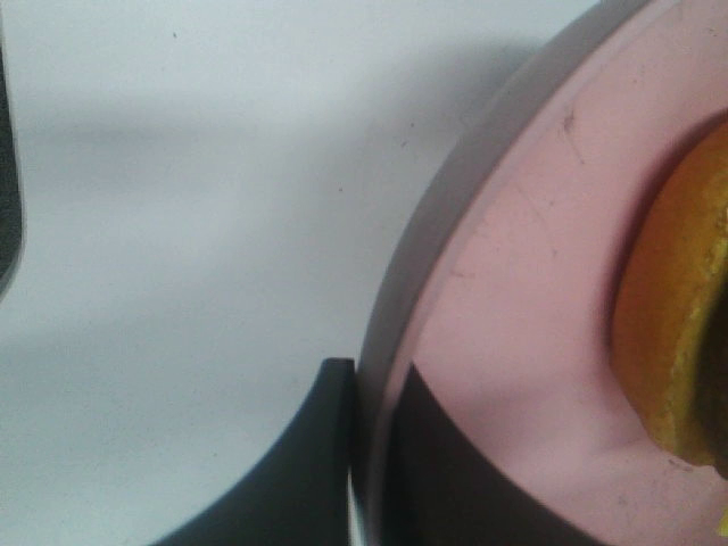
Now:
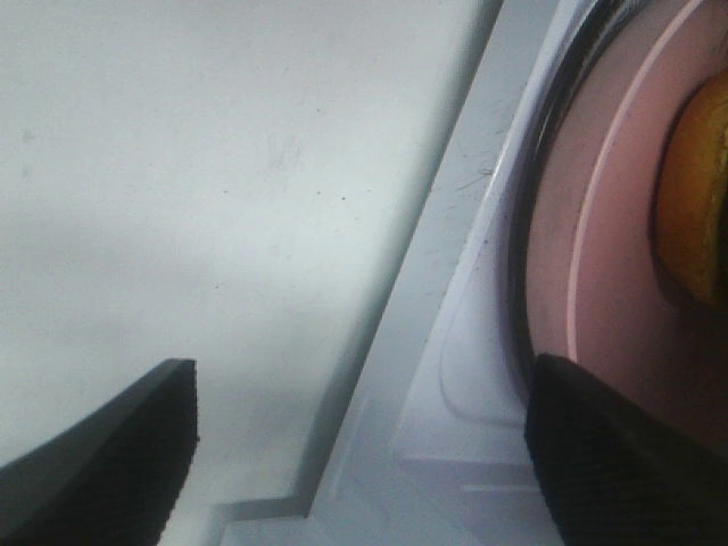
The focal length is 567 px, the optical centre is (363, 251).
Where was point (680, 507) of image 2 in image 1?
on the gripper
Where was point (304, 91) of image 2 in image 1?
out of view
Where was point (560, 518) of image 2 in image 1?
on the gripper
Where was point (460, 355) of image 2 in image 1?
out of view
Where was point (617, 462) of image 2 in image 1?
on the gripper
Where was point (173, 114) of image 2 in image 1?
out of view
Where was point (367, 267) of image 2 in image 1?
out of view
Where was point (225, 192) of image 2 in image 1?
out of view
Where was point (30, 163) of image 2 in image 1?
out of view
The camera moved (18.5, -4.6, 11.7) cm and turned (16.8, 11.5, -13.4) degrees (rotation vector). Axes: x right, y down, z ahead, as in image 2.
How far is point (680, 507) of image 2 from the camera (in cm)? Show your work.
Match in image 1: it moves with the camera, so can't triangulate
Depth by eye ≈ 7.0 cm
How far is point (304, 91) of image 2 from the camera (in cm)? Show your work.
Match in image 1: out of view, so can't triangulate
Depth by eye ≈ 19.8 cm
